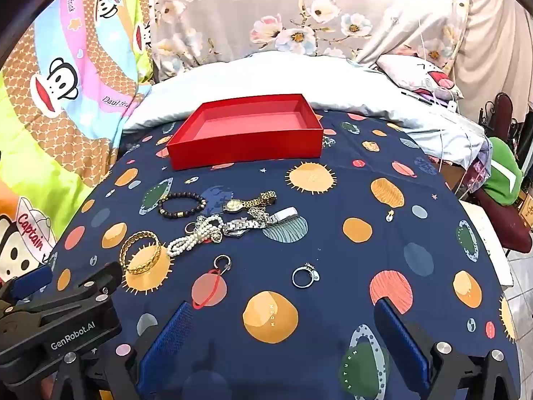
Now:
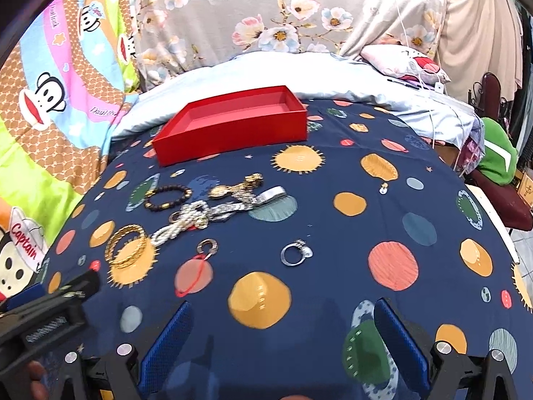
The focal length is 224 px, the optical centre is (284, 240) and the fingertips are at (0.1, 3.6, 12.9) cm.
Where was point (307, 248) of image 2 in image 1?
[315, 272]
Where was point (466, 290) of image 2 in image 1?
[454, 320]
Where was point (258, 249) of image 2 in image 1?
[270, 269]
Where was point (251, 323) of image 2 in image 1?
[262, 338]
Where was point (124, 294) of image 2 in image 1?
[140, 301]
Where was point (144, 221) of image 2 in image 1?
[158, 228]
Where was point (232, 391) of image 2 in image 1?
[242, 396]
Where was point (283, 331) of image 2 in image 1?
[290, 347]
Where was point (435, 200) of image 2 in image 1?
[436, 231]
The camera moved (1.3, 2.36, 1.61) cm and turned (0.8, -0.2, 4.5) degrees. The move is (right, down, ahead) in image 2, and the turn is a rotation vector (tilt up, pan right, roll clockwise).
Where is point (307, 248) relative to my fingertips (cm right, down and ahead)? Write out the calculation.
Match in image 1: (315, 272)
Lens distortion: small
Corrected for the turn = (315, 272) rotated by (-0.8, 0.2, -4.5) degrees = (318, 273)
Shift in y = 273 − 248 = 25 px
Pixels from centre = 273 − 240 = 33 px
Depth = (focal length × move down − pixels from centre × move ahead) ÷ shift = (224 × 2.36 − 33 × 1.61) ÷ 25 = (528.64 − 53.13) ÷ 25 = 475.51 ÷ 25 = 19.0 cm
Right of the camera = (x − centre x) × depth ÷ focal length = (307 − 284) × 19.0 ÷ 224 = 2.0 cm
Down from the camera = (y − centre y) × depth ÷ focal length = (248 − 240) × 19.0 ÷ 224 = 0.7 cm
From the fingertips = (right, down, depth) − fingertips = (2.0, 0.7, 19.0) − (0.1, 3.6, 12.9) = (1.9, -2.9, 6.1) cm
Would closing now pinch that exact spot? no
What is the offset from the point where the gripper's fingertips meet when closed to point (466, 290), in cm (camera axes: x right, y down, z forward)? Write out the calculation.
Match in image 1: (454, 320)
Lens distortion: too large to triangulate
Depth by eye ≈ 14.8 cm
Right of the camera ≈ 16.5 cm
Down from the camera ≈ 4.5 cm
From the fingertips = (right, down, depth) − fingertips = (16.5, 4.5, 14.8) − (0.1, 3.6, 12.9) = (16.4, 0.9, 1.9) cm
Would closing now pinch that exact spot? no
